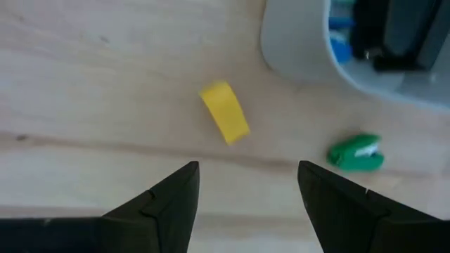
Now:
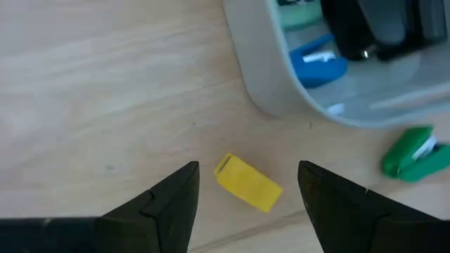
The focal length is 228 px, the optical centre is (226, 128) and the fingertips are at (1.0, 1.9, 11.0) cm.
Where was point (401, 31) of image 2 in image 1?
[405, 46]
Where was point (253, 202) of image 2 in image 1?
[223, 128]
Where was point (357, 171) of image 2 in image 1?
[308, 147]
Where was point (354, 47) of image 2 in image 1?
[362, 42]
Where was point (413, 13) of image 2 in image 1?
[420, 37]
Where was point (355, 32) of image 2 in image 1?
[369, 32]
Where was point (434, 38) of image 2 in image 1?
[422, 65]
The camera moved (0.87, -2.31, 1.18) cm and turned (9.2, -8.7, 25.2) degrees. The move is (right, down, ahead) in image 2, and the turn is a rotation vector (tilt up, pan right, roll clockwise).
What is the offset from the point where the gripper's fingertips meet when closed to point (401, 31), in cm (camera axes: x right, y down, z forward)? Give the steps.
Same point in image 1: (405, 46)
Lens distortion: small
Corrected for the turn = (405, 46) rotated by (-9.2, 8.7, -25.2) degrees = (401, -1)
Disparity in y = -1 − 31 = -32 px
Pixels from centre = -1 − 128 = -129 px
Depth = (focal length × move down − pixels from centre × move ahead) ÷ disparity = (228 × (-2.31) − (-129) × 1.18) ÷ (-32) = (-526.68 − (-152.22)) ÷ (-32) = -374.46 ÷ (-32) = 11.7 cm
Right of the camera = (x − centre x) × depth ÷ focal length = (401 − 226) × 11.7 ÷ 228 = 9.0 cm
Down from the camera = (y − centre y) × depth ÷ focal length = (31 − 128) × 11.7 ÷ 228 = -5.0 cm
Offset = (right, down, depth) − fingertips = (9.0, -5.0, 11.7) − (1.0, 1.9, 11.0) = (8.0, -6.9, 0.7) cm
Is that point where the fingertips would close? no
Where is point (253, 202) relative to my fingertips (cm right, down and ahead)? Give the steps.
Same point in image 1: (223, 128)
Lens distortion: small
Corrected for the turn = (223, 128) rotated by (-9.2, 8.7, -25.2) degrees = (265, 158)
Disparity in y = 158 − 202 = -44 px
Pixels from centre = 158 − 128 = 30 px
Depth = (focal length × move down − pixels from centre × move ahead) ÷ disparity = (228 × (-2.31) − 30 × 1.18) ÷ (-44) = (-526.68 − 35.4) ÷ (-44) = -562.08 ÷ (-44) = 12.8 cm
Right of the camera = (x − centre x) × depth ÷ focal length = (253 − 226) × 12.8 ÷ 228 = 1.5 cm
Down from the camera = (y − centre y) × depth ÷ focal length = (202 − 128) × 12.8 ÷ 228 = 4.2 cm
Offset = (right, down, depth) − fingertips = (1.5, 4.2, 12.8) − (1.0, 1.9, 11.0) = (0.5, 2.3, 1.8) cm
Is that point where the fingertips would close? no
